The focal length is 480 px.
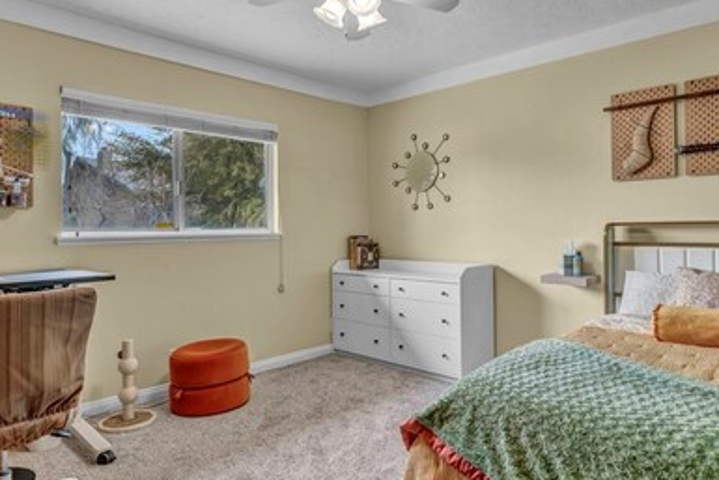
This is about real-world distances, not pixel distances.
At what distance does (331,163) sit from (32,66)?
2350 millimetres

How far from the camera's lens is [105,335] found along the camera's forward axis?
128 inches

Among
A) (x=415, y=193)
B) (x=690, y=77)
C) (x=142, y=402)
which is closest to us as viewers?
(x=690, y=77)

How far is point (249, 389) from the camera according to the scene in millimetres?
3397

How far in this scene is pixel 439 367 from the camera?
3736mm

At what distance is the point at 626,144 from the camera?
10.2ft

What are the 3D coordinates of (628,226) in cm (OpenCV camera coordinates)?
(182, -9, 313)

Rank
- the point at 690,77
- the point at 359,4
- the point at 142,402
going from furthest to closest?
1. the point at 142,402
2. the point at 690,77
3. the point at 359,4

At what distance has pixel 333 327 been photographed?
15.0 feet

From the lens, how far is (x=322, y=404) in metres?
3.28

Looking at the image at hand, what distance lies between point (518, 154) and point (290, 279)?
219 cm

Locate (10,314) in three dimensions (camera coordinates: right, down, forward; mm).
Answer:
(-1193, 252, 1743)

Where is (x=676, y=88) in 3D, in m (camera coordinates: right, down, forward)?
(2.01, -0.96, 2.89)

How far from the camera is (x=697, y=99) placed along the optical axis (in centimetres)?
282

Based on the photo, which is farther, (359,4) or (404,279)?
(404,279)

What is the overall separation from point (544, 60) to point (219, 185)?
2.72 meters

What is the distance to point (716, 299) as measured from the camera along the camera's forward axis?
2.29 meters

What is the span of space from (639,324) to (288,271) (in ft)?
9.01

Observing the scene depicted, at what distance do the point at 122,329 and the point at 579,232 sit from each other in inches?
127

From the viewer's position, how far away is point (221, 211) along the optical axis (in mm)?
3976

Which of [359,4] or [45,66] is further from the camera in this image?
[45,66]

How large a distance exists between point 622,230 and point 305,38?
2.57 meters

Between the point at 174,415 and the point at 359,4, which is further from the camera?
the point at 174,415
